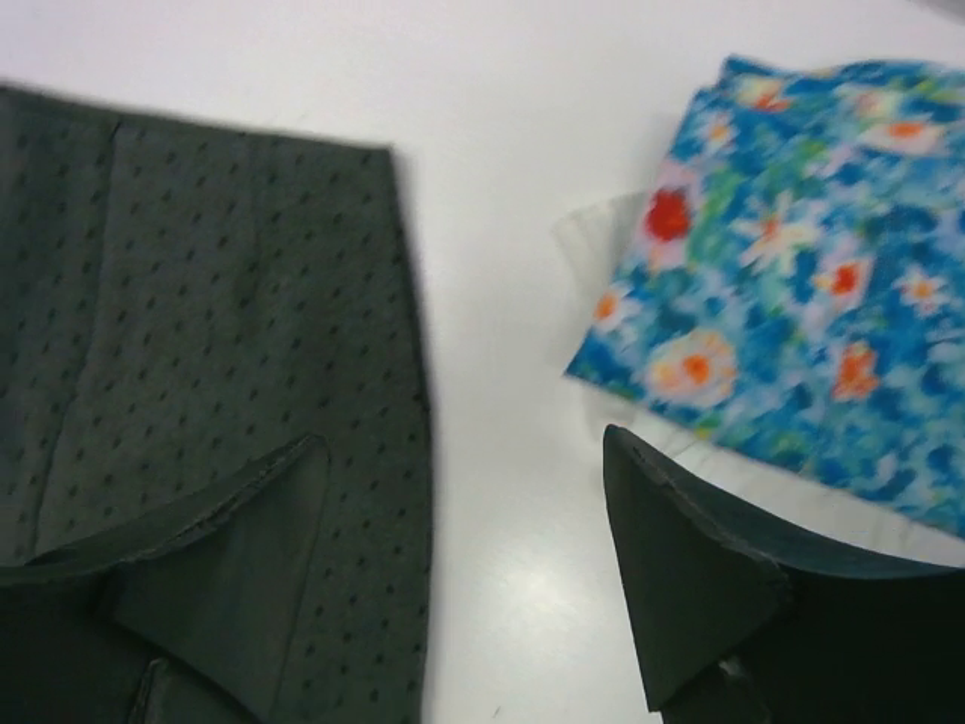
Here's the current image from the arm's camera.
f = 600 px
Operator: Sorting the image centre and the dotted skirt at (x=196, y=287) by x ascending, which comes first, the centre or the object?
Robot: The object
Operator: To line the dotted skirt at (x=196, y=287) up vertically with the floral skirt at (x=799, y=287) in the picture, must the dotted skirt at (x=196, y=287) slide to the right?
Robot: Yes
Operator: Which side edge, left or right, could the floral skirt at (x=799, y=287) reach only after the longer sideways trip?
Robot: Left
